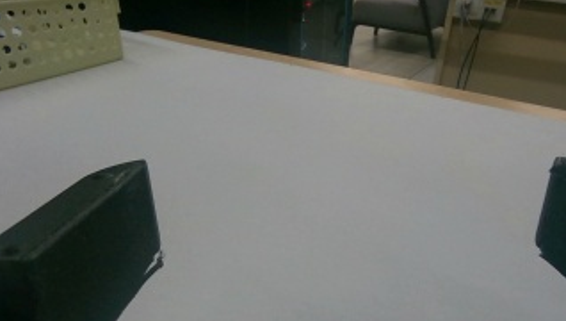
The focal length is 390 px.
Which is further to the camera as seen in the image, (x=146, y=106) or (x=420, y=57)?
(x=420, y=57)

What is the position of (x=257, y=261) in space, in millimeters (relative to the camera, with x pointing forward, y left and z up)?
(203, 13, -53)

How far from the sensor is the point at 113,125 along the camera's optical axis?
0.356 metres

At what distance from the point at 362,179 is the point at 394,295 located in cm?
10.7

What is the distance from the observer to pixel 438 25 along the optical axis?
3.295 m

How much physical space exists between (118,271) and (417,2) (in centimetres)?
340.3

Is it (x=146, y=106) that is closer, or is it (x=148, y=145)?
(x=148, y=145)

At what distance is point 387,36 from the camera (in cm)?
394.4

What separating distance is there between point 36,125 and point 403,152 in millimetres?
314

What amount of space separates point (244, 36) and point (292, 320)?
1.495 meters

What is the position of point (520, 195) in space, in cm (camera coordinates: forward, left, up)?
(25.1, -16.4, -2.4)

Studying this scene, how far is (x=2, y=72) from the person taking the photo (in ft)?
1.396

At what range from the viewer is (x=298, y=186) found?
0.265 m

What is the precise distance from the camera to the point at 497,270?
192 mm

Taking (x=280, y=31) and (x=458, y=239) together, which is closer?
(x=458, y=239)

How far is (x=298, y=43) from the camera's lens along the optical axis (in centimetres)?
171.6

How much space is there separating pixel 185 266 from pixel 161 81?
12.38 inches

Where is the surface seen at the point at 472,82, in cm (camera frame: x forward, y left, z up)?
(145.9, -74.0, 30.3)

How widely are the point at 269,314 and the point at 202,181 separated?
0.406 feet

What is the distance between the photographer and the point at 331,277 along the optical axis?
0.192 meters

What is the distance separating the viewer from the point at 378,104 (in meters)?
0.403

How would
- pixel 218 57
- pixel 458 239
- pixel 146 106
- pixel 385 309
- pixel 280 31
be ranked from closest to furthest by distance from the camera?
pixel 385 309
pixel 458 239
pixel 146 106
pixel 218 57
pixel 280 31

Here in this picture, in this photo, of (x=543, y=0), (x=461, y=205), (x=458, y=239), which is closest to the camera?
(x=458, y=239)
